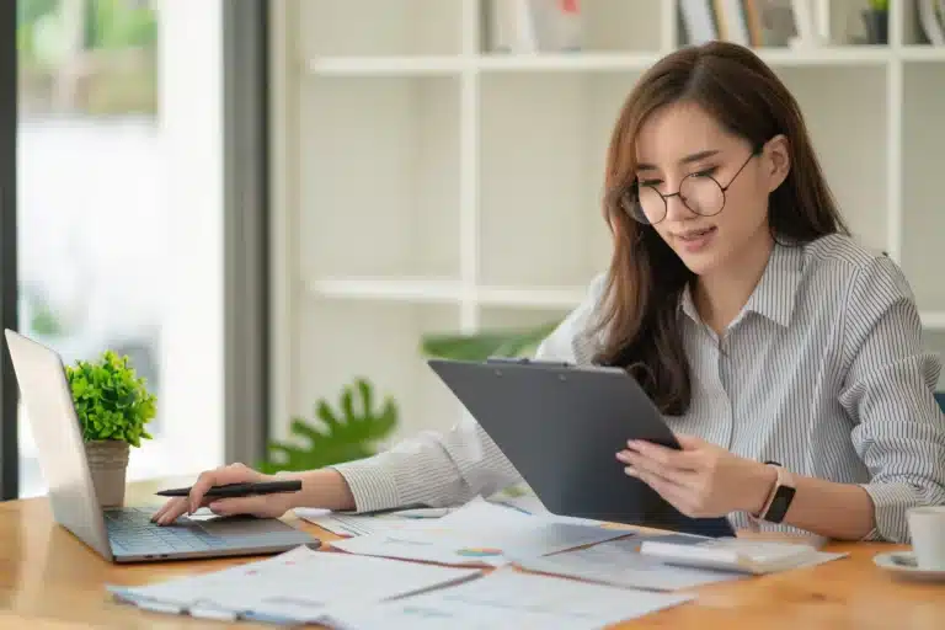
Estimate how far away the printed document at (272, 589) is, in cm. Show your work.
Opposite edges: (111, 591), (477, 572)
Real span ~ 33.5 cm
Apparent span = sqrt((477 - 111)**2 + (591 - 572)**2) = 366 px
Focal length ~ 2680 px
Depth = focal length * real span / apparent span = 2680 * 33.5 / 366 = 245.3 cm
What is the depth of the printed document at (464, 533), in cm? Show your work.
Opposite edges: (362, 535), (632, 533)
Real span ~ 26.9 cm
Apparent span = sqrt((632 - 362)**2 + (535 - 533)**2) = 270 px
Depth = focal length * real span / apparent span = 2680 * 26.9 / 270 = 267.0 cm
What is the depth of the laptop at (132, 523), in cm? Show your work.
Opposite edges: (6, 329), (308, 545)
Real span ~ 37.2 cm
Apparent span = sqrt((308 - 6)**2 + (545 - 329)**2) = 371 px
Depth = focal length * real span / apparent span = 2680 * 37.2 / 371 = 268.7 cm
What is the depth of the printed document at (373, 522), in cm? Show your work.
Opposite edges: (294, 513), (452, 511)
Real span ~ 16.6 cm
Apparent span = sqrt((452 - 294)**2 + (513 - 511)**2) = 158 px
Depth = focal length * real span / apparent span = 2680 * 16.6 / 158 = 281.6 cm
